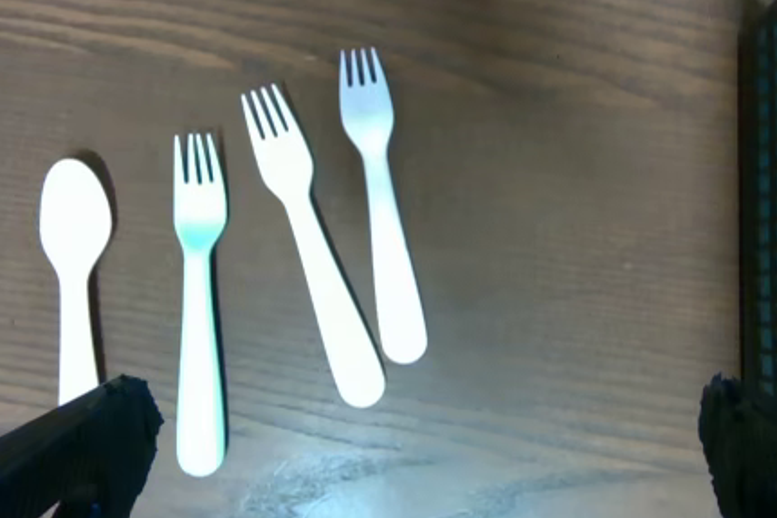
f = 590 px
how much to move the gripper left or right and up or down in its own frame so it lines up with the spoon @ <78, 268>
The gripper should go 6.6 inches left and 3.1 inches down.
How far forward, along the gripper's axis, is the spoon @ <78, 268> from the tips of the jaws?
6.6 inches from the fingertips.
